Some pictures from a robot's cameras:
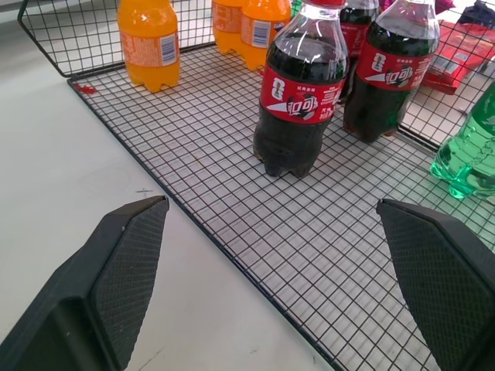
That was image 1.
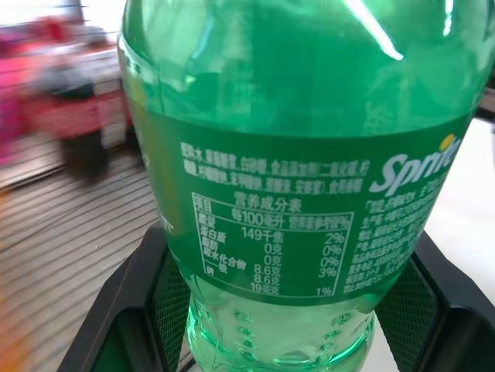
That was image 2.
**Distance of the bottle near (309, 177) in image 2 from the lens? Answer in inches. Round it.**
Around 2 inches.

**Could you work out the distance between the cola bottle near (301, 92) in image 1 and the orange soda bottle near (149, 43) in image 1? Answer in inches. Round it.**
That's roughly 7 inches.

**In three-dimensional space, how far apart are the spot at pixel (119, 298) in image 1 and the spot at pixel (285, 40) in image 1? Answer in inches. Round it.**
Estimated: 8 inches.

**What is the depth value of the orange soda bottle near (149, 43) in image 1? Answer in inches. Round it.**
13 inches, roughly.

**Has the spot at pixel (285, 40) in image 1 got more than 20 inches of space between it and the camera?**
no

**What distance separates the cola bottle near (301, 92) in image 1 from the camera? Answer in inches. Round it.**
I'd say 9 inches.

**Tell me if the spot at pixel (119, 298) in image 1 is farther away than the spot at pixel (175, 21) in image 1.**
no

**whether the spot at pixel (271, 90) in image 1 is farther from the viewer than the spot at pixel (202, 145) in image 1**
no

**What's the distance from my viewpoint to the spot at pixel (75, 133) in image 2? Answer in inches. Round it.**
Looks like 11 inches.

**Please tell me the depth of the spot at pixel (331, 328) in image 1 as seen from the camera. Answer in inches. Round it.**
It's 8 inches away.

